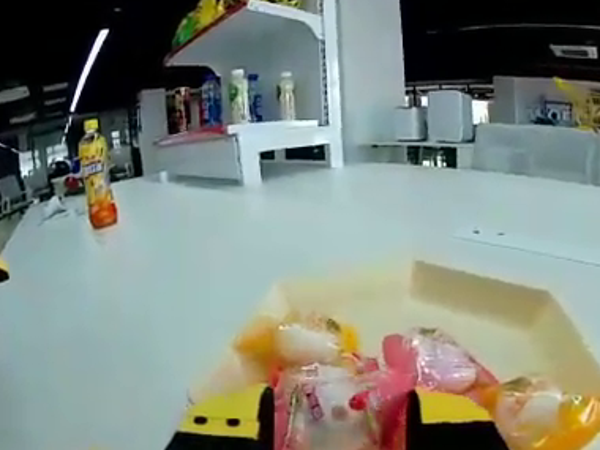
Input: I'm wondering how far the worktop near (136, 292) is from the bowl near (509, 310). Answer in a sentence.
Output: The distance separating the bowl near (509, 310) and the worktop near (136, 292) is roughly 13.3 in.
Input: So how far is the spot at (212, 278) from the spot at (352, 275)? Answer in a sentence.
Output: A straight line from the spot at (212, 278) to the spot at (352, 275) would be 6.4 in long.
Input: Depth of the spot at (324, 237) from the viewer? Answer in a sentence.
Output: The range from the camera to the spot at (324, 237) is 17.0 in.
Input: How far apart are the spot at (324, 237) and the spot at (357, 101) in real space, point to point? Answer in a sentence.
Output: distance from the spot at (324, 237) to the spot at (357, 101) is roughly 102.4 in
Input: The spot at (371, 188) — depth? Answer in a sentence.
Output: The depth at the spot at (371, 188) is 28.5 in.
